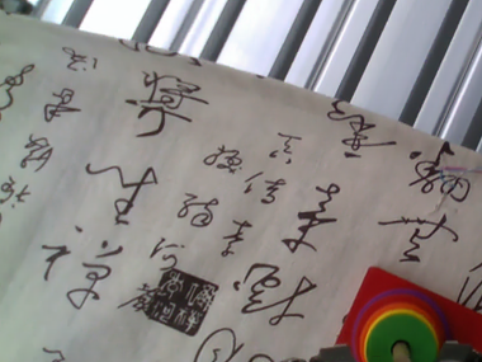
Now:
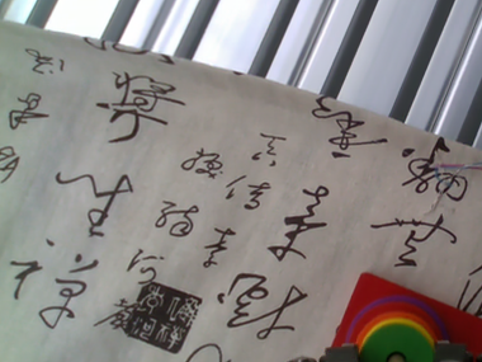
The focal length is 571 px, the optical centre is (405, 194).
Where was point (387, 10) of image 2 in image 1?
[400, 20]
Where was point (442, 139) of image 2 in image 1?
[447, 143]
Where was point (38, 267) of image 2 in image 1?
[67, 251]
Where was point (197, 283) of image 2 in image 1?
[214, 271]
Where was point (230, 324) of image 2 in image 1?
[244, 310]
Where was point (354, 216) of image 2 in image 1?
[363, 213]
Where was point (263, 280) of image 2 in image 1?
[276, 270]
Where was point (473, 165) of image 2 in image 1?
[476, 169]
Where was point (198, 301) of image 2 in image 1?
[215, 288]
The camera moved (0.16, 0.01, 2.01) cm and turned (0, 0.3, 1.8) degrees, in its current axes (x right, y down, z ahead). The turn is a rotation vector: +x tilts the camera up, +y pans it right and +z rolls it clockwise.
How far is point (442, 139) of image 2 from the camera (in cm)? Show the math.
Match in image 1: (447, 143)
Lens distortion: small
With the camera's turn undone = (447, 143) rotated by (0, -0.3, -1.8) degrees = (442, 142)
Shift in y = 142 - 139 = 3 px, too small to triangulate
Depth ≈ 28.9 cm
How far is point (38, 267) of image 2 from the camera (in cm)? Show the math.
Match in image 1: (67, 251)
Lens distortion: small
With the camera's turn undone = (67, 251) rotated by (0, -0.3, -1.8) degrees = (65, 262)
Shift in x = 65 - 38 = 27 px
Pixels from centre = 65 - 405 = -340 px
Depth = (focal length * move right - pixels from centre * move ahead) / shift = (571 * 0.16 - (-340) * 2.01) / 27 = (91.36 - (-683.4)) / 27 = 774.76 / 27 = 28.7 cm
